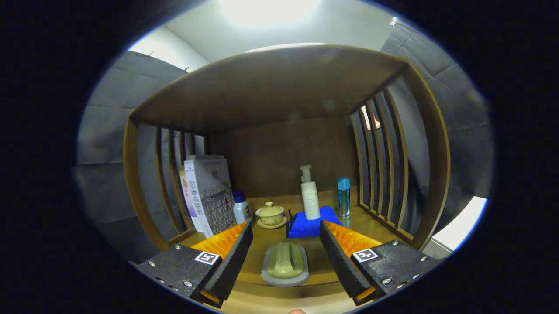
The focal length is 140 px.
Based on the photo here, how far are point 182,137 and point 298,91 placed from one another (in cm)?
35.5

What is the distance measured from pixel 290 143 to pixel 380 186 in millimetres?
313

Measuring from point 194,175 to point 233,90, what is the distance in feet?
0.73

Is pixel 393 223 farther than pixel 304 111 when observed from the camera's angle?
No

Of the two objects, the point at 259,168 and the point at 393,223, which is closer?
the point at 393,223

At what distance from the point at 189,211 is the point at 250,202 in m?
0.22

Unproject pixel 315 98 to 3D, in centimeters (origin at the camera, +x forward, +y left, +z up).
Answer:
(29.1, -7.4, 16.7)

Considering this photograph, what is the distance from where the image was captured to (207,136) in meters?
0.48

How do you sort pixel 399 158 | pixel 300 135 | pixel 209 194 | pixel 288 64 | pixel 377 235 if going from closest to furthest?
pixel 288 64
pixel 399 158
pixel 377 235
pixel 209 194
pixel 300 135

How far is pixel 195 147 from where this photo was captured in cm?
42.1

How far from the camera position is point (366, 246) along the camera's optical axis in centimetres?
7.5

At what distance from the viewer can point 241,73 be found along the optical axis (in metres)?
0.17

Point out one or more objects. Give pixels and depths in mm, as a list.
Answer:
- books (205, 194): 301 mm
- blue cloth (311, 223): 338 mm
- blue cap (237, 196): 359 mm

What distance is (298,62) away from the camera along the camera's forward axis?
0.15 meters

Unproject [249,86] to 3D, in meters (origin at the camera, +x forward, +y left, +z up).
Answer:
(0.209, 0.057, 0.150)

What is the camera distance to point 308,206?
378 mm

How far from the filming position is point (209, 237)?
284 millimetres

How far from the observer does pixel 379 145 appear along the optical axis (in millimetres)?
283
